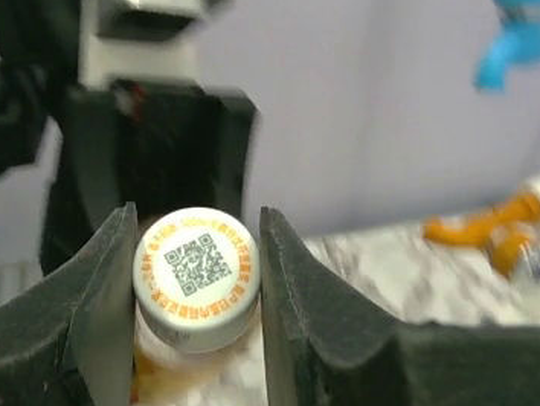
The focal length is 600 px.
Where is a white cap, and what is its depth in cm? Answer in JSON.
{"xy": [196, 263], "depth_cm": 13.4}
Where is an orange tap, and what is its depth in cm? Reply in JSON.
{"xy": [470, 232], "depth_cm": 45.2}
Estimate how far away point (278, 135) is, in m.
0.812
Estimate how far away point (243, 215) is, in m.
0.304
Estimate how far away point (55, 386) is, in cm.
6.6
